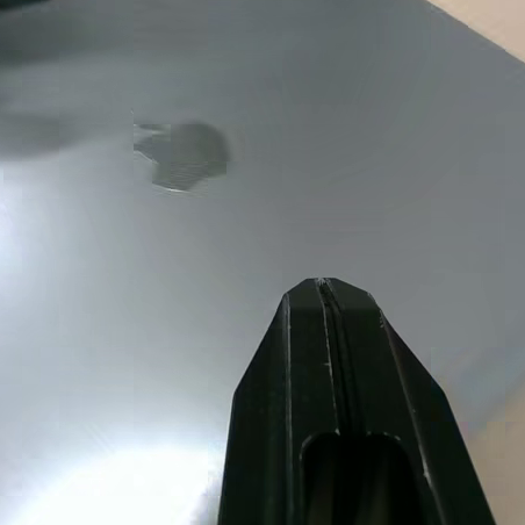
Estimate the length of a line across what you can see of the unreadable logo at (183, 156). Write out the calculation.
Real size ≈ 2.7 cm
Endpoints: (145, 156), (229, 156)
Size in the image = 229 − 145 = 84 px
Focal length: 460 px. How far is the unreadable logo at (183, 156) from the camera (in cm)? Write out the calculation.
Distance from the camera = focal length × real size / size in the image = 460 × 2.7 / 84 = 14.8 cm
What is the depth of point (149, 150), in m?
0.15
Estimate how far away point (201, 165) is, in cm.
14.9
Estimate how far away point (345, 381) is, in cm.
6.5
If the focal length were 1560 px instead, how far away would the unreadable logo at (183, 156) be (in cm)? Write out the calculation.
Distance from the camera = focal length × real size / size in the image = 1560 × 2.7 / 84 = 50.1 cm
